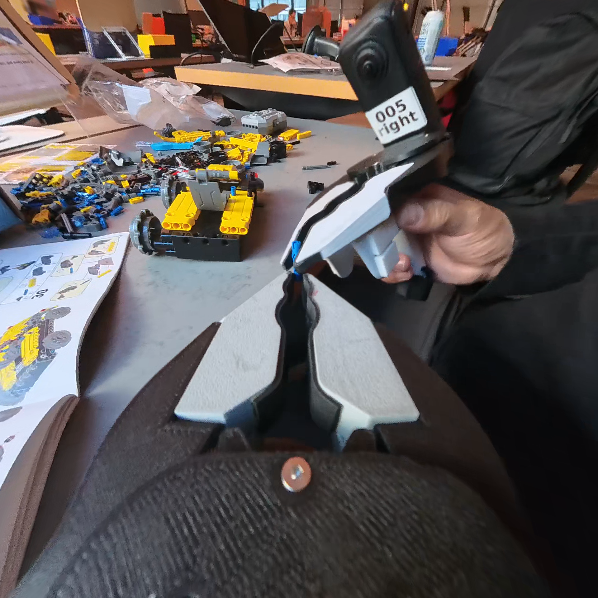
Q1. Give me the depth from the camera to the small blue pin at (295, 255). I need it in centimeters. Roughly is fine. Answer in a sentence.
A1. From the viewpoint of this photo, the small blue pin at (295, 255) is 14 cm away.

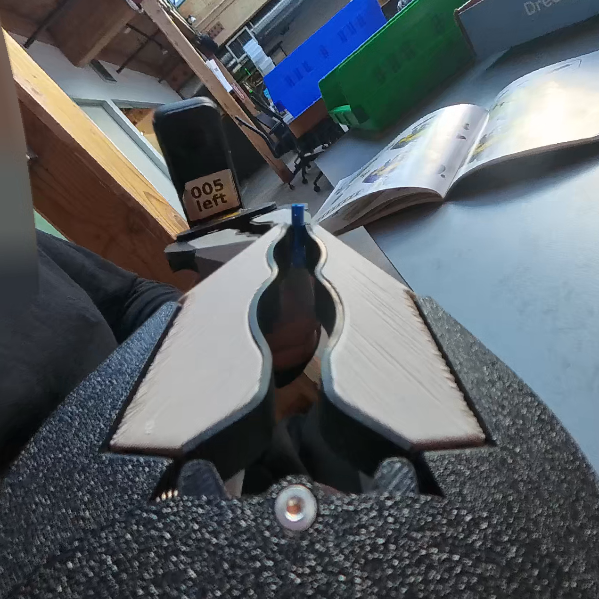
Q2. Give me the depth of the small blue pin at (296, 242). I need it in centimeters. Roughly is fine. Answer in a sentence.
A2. From the viewpoint of this photo, the small blue pin at (296, 242) is 14 cm away.

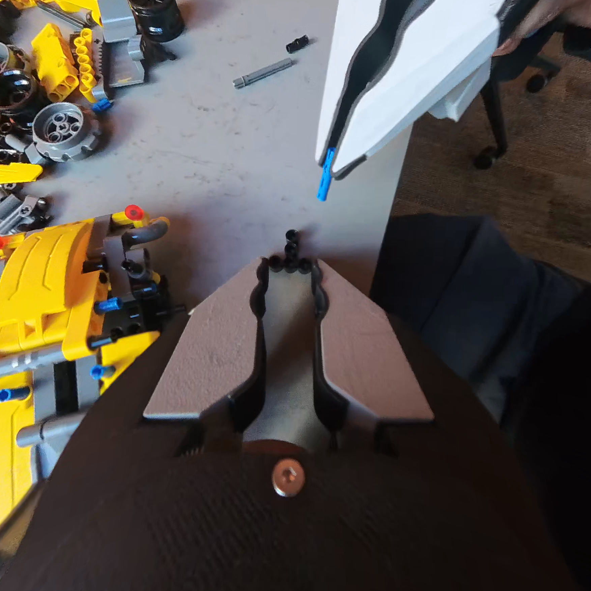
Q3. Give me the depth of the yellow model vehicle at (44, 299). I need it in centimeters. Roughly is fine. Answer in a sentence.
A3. From the viewpoint of this photo, the yellow model vehicle at (44, 299) is 10 cm away.

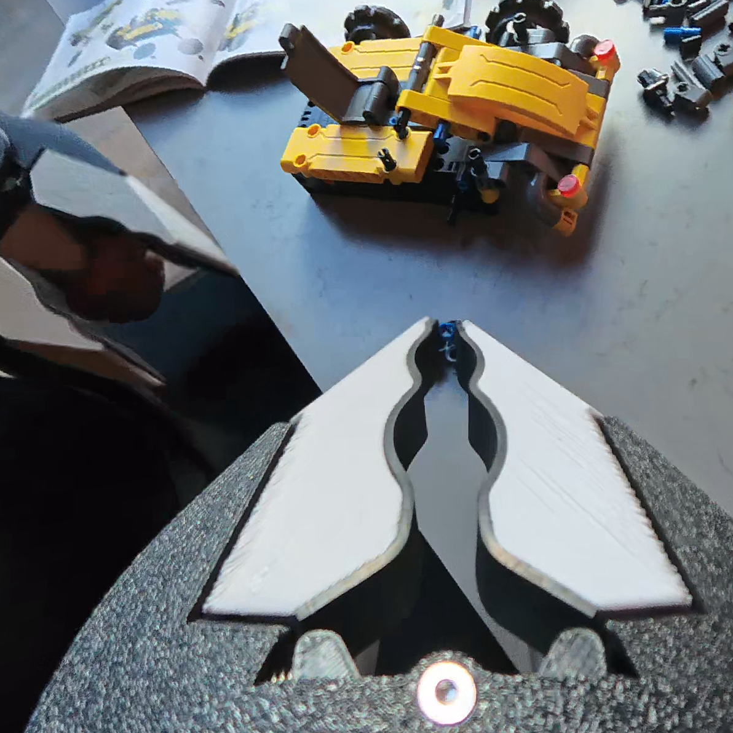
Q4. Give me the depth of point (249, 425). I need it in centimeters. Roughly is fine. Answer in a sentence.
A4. From the viewpoint of this photo, point (249, 425) is 37 cm away.

